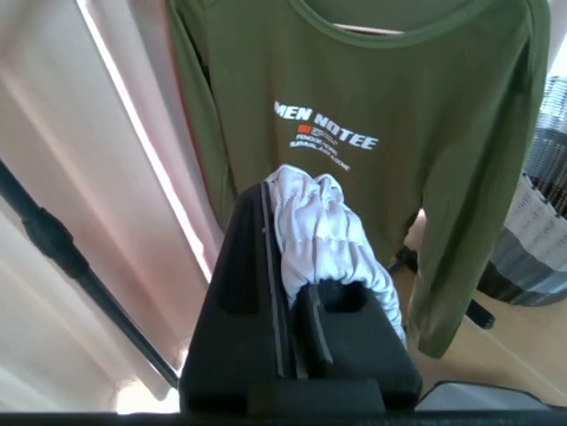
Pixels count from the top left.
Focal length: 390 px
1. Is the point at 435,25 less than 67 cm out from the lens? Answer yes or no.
yes
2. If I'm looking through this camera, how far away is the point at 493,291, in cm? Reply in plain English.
Looking through the camera, the point at 493,291 is about 106.7 cm away.
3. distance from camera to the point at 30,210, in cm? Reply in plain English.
The point at 30,210 lies at roughly 34.6 cm from the camera.
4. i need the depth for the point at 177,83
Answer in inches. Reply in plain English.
Relative to the camera, the point at 177,83 sits at a depth of 18.1 in.
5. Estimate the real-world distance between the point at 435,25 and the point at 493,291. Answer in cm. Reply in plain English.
The distance separating the point at 435,25 and the point at 493,291 is roughly 94.5 cm.
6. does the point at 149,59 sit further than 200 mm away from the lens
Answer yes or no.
yes
